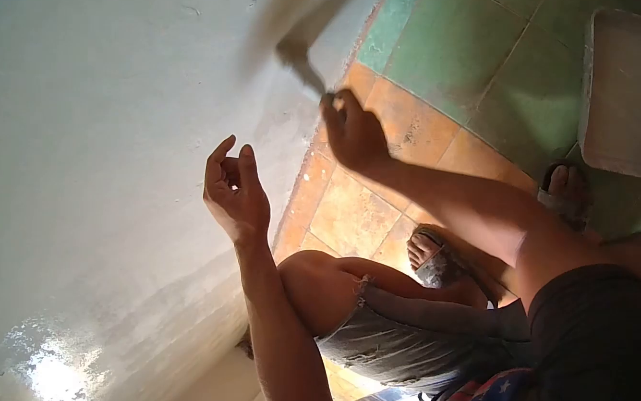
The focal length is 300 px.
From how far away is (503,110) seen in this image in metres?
0.44

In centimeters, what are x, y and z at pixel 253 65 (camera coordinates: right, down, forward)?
(-10.2, -18.7, 38.1)

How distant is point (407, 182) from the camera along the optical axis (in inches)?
14.78

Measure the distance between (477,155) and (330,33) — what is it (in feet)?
1.19

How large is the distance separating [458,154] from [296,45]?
0.37 m

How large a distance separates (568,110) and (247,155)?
53.6 centimetres

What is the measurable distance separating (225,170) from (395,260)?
1.699 feet

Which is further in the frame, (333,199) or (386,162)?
(333,199)

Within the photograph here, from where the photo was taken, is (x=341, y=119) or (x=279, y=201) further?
(x=279, y=201)

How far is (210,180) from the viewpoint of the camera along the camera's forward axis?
14.33 inches

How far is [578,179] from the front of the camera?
14.96 inches

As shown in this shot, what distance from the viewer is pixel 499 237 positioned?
28.9 centimetres

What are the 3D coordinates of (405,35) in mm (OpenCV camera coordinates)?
(154, -322, 492)

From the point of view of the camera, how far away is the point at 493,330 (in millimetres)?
388

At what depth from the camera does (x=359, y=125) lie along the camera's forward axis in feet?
1.31

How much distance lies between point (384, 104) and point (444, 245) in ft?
1.10

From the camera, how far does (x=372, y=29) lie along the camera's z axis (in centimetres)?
52.1

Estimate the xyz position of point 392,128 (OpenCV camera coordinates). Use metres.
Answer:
(0.150, -0.152, 0.603)

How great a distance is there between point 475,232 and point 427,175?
0.09m

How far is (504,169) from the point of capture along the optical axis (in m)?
0.49
